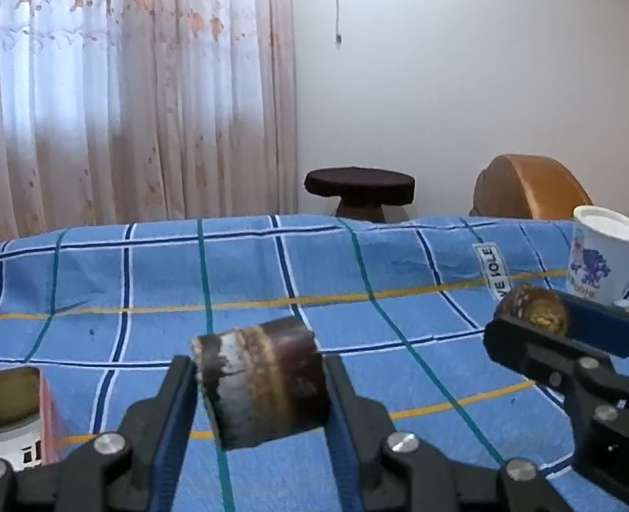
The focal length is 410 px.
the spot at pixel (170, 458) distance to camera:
8 cm
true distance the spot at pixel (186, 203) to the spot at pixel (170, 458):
159 cm
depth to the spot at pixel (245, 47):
188 cm
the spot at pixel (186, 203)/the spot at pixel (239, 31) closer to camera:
the spot at pixel (186, 203)
